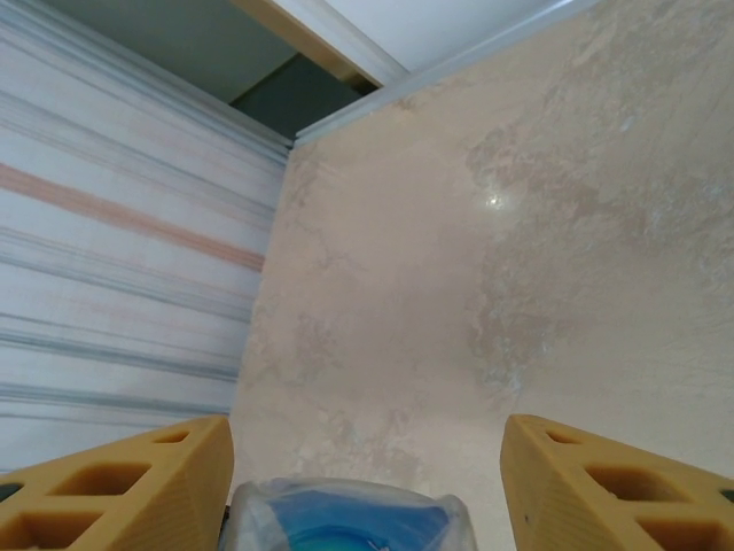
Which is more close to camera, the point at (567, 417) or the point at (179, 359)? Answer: The point at (567, 417).
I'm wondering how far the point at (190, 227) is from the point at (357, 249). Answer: I get 36.0 centimetres.
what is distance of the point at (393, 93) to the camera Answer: Roughly 69.8 centimetres from the viewpoint.
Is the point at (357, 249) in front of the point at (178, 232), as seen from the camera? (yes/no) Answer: Yes.
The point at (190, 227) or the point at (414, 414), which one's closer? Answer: Looks like the point at (414, 414).
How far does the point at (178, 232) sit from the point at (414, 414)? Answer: About 55.6 centimetres, straight-line.
